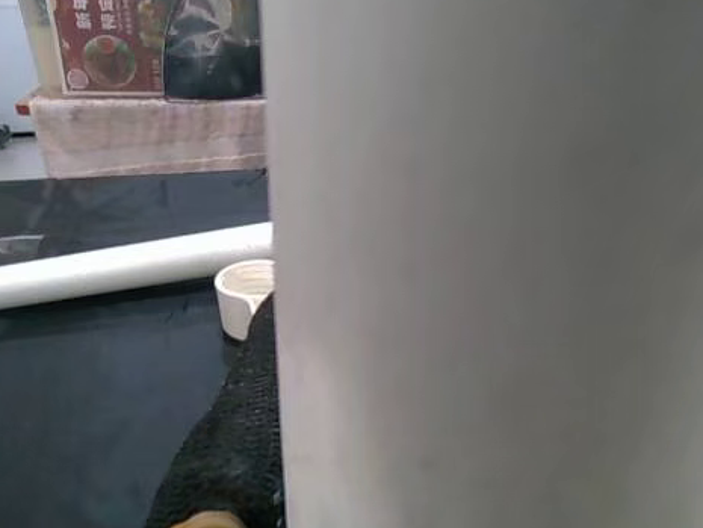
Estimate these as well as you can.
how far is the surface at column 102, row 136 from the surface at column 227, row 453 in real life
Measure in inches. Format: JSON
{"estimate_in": 44}
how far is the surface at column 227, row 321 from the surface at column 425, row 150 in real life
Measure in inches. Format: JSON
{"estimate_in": 15}
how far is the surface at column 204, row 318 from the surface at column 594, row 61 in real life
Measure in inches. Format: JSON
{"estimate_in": 16}
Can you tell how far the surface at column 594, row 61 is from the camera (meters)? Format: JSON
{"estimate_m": 0.04}
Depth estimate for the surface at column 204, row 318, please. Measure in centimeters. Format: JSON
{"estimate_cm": 43}
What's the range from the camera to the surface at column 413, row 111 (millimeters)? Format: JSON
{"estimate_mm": 46}
